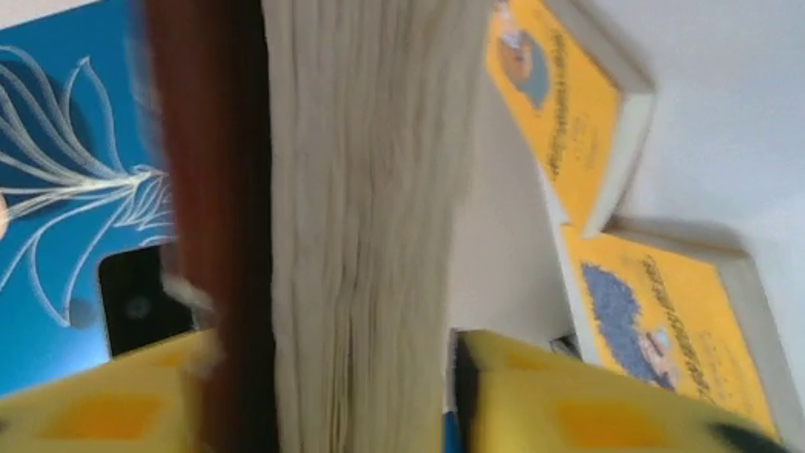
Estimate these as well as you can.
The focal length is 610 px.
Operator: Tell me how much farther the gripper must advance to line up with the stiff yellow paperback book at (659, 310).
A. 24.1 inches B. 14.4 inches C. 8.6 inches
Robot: C
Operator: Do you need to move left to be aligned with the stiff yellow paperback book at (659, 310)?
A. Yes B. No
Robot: B
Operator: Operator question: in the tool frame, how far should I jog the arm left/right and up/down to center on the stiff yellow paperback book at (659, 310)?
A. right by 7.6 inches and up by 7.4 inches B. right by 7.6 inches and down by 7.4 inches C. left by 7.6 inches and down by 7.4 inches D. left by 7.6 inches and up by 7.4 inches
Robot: B
